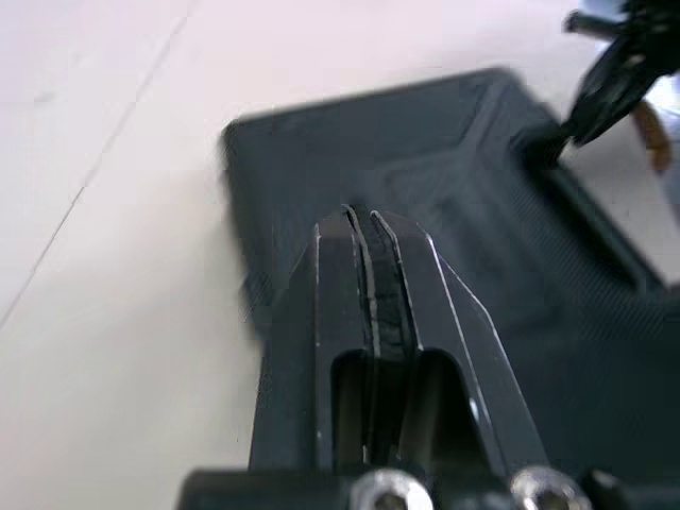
What distance separates the spot at pixel (456, 126) from the camera, in millimeters?
In this image, the depth of the spot at pixel (456, 126) is roughly 236 millimeters.
how far is the spot at pixel (556, 191) from the spot at pixel (549, 283) in real life
Measure in millimeters.
The distance from the spot at pixel (549, 283) to the spot at pixel (556, 191) is 61 millimeters.
Tell me the distance from the viewpoint to the spot at pixel (328, 264). Measure in millimeters.
The distance from the camera to the spot at pixel (328, 264) comes out to 69 millimeters.
I need the actual distance from the spot at pixel (483, 158) to the spot at pixel (381, 412), not the on-screen one. Measure in millimeters.
From the spot at pixel (483, 158) to the spot at pixel (381, 412) it is 192 millimeters.
How far into the scene is the spot at pixel (549, 283), counting from the camera, in millimeters?
The spot at pixel (549, 283) has a depth from the camera of 189 millimeters.
